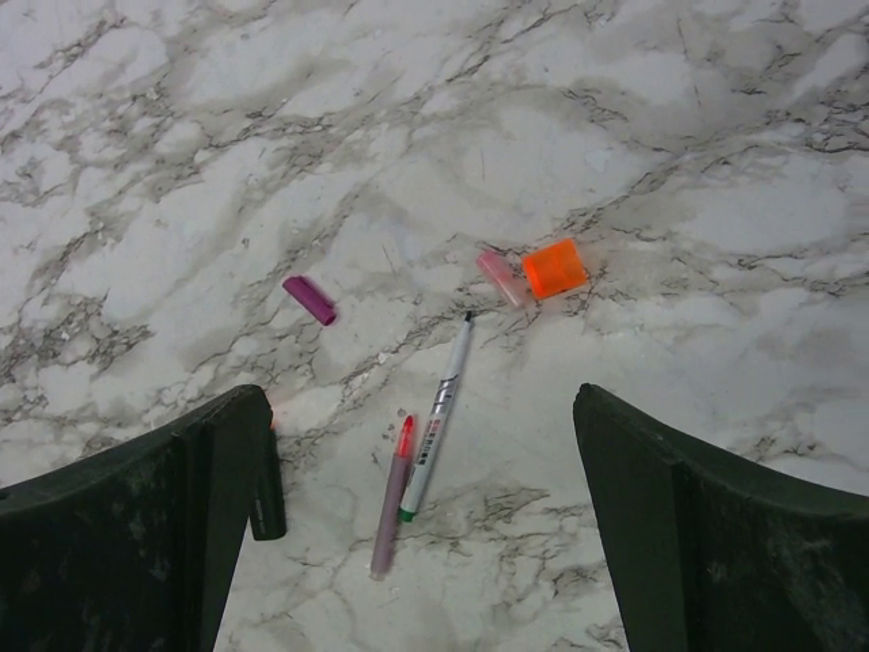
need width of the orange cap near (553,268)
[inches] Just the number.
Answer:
1.2
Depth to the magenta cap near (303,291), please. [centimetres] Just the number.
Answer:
35.5
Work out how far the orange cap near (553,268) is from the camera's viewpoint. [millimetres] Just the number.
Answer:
301
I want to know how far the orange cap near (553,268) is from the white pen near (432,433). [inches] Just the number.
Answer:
4.8
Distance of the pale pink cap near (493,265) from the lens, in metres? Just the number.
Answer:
0.314
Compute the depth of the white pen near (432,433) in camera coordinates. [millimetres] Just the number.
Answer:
325
